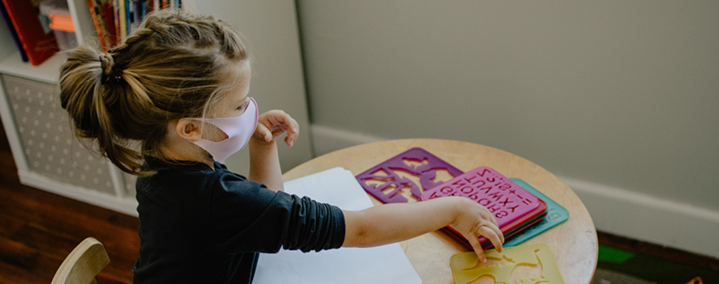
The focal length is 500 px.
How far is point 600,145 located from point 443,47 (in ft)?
1.88

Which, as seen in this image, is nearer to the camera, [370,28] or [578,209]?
[578,209]

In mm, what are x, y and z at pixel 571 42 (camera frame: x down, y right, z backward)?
(-281, 599, -1402)

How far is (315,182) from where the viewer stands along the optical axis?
3.40ft

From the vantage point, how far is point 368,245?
0.77 m

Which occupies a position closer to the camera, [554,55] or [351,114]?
[554,55]

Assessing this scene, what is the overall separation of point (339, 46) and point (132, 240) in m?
1.00

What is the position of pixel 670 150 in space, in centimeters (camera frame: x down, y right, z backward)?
(2, 92, -146)

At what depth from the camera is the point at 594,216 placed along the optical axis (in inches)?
66.1

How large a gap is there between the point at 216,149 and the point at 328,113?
116 cm

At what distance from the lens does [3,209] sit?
1.90 metres

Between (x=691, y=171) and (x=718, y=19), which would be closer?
(x=718, y=19)

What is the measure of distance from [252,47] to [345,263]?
891 mm

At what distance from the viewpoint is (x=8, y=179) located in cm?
206

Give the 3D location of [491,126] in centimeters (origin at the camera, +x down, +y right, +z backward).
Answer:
(-5, 44, -166)

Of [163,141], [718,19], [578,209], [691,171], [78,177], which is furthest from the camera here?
[78,177]

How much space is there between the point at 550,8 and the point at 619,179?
0.61m

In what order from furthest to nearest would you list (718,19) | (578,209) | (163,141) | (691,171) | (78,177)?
(78,177) → (691,171) → (718,19) → (578,209) → (163,141)

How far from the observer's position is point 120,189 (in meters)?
1.82

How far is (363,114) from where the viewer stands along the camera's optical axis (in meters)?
1.87

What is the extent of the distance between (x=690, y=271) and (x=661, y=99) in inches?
21.9

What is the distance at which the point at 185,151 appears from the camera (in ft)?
2.54

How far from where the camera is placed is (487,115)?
1.64 meters
